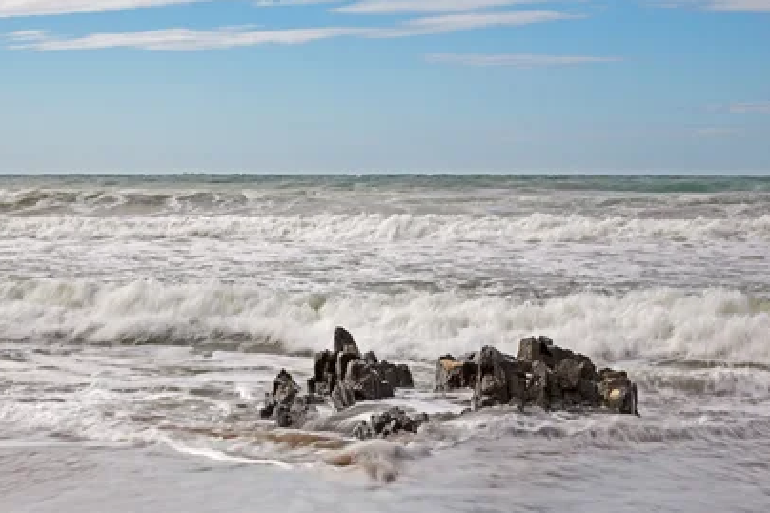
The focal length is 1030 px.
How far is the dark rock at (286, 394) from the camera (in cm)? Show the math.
Endpoints: (285, 369), (262, 419)
Real span ≈ 32.6 cm
Span in the image = √((285 - 262)² + (419 - 369)²) = 55 px
Distance = focal length × real span / span in the image = 1030 × 32.6 / 55 = 610.5 cm
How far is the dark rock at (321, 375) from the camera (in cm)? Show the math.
Endpoints: (328, 349), (319, 394)
Real span ≈ 30.2 cm
Span in the image = √((328 - 319)² + (394 - 349)²) = 46 px
Distance = focal length × real span / span in the image = 1030 × 30.2 / 46 = 676.2 cm
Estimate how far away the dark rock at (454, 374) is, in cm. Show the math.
Endpoints: (435, 372), (478, 372)
Real span ≈ 28.9 cm
Span in the image = 478 - 435 = 43 px
Distance = focal length × real span / span in the image = 1030 × 28.9 / 43 = 692.3 cm
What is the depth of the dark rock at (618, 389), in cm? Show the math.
Endpoints: (619, 370), (619, 413)
Real span ≈ 26.4 cm
Span in the image = 413 - 370 = 43 px
Distance = focal length × real span / span in the image = 1030 × 26.4 / 43 = 632.4 cm
